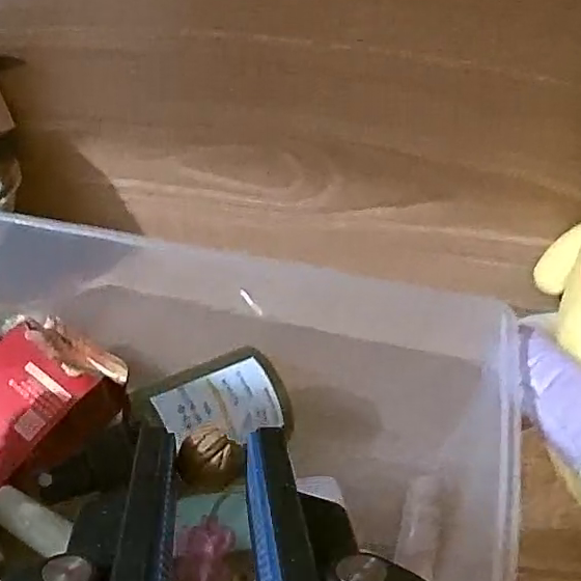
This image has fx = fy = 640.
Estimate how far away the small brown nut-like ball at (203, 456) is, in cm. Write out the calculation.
Actual size ≈ 1.3 cm
Edges: (184, 441), (233, 480)
Size in the image = sqrt((233 - 184)^2 + (480 - 441)^2) = 63 px
Distance = focal length * actual size / size in the image = 640 * 1.3 / 63 = 13.2 cm
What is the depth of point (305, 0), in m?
0.271
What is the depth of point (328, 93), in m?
0.294
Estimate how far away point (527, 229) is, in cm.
29.5
